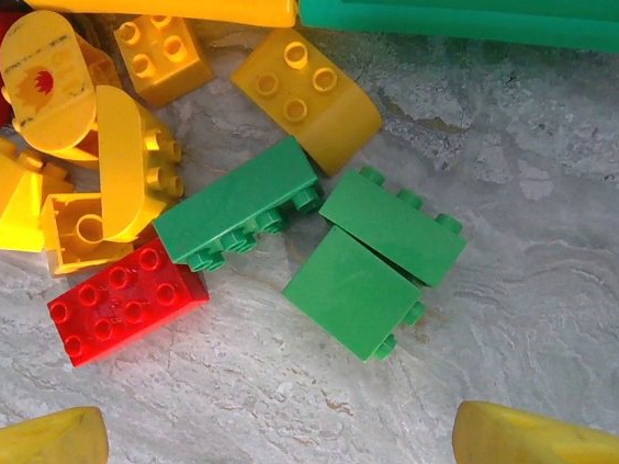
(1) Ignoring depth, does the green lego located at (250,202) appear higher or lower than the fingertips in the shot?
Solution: Higher.
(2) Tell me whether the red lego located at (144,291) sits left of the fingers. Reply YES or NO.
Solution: YES.
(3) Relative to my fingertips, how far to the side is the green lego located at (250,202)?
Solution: 0.4 inches left.
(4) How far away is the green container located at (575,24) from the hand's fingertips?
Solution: 6.0 inches.
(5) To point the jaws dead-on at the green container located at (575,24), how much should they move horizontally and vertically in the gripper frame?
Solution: 3.7 inches right / 3.3 inches up.
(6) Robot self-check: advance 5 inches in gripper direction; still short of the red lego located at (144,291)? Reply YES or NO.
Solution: NO.
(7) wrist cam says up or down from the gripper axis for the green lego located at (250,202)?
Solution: Up.
